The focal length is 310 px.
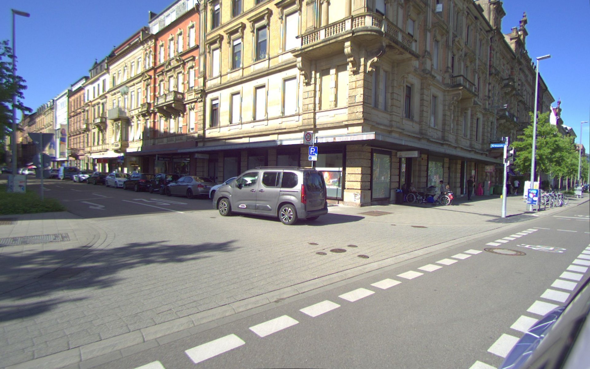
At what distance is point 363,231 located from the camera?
8881mm

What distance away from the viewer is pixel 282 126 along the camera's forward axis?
19654 mm

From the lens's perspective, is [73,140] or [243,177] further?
[73,140]

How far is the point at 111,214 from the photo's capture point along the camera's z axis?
1121 cm

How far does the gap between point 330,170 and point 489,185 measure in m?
22.6

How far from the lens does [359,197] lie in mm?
15573

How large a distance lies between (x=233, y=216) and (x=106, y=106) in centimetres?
4225

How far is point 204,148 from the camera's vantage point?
2252cm

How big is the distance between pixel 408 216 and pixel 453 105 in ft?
48.7

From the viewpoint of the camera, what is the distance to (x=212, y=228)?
8576 mm

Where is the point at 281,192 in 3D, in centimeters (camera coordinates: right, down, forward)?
(-30, 35, 978)

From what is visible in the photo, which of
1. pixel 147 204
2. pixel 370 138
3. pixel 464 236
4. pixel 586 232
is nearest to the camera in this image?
pixel 464 236

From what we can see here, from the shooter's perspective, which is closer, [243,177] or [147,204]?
[243,177]

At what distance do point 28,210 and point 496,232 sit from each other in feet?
51.2

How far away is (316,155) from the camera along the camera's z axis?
1515 centimetres

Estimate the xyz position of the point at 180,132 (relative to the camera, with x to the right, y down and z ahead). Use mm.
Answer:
(-10503, -4427, 28938)

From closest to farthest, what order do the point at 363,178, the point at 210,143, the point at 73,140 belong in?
the point at 363,178
the point at 210,143
the point at 73,140

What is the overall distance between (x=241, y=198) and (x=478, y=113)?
92.1 ft

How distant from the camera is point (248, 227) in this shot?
353 inches

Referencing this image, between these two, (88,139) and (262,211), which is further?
(88,139)

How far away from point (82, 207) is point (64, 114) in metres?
62.1

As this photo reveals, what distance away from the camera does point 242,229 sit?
8.54 metres

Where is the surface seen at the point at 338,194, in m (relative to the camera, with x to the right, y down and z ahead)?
(2.56, 0.68, 16.46)
